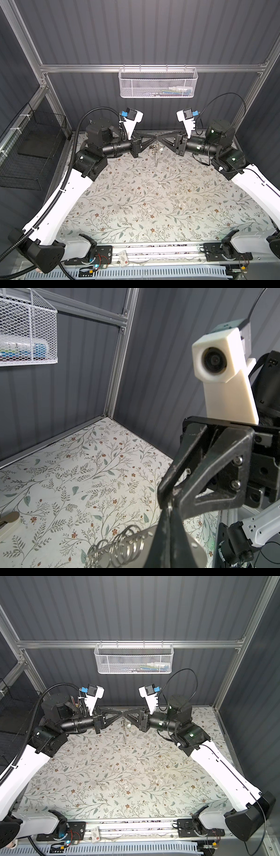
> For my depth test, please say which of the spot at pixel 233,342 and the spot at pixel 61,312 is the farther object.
The spot at pixel 61,312
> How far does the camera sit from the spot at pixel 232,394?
131 millimeters
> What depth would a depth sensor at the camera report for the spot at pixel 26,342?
396 millimeters
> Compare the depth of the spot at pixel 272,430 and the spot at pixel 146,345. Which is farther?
The spot at pixel 146,345
